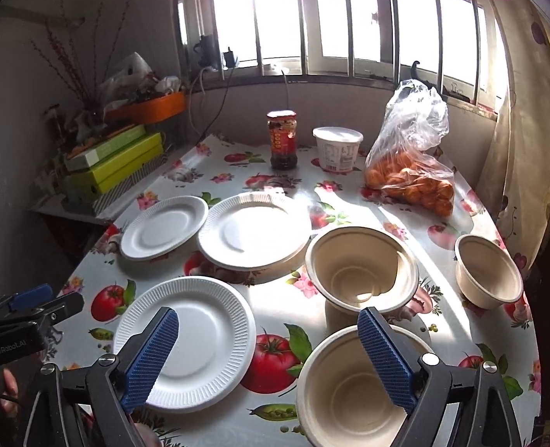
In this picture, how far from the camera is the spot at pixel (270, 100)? 69.4 centimetres.
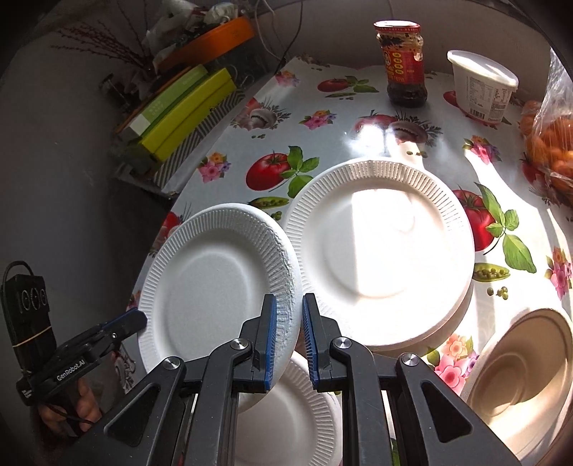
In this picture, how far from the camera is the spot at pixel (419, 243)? 16.8 centimetres.
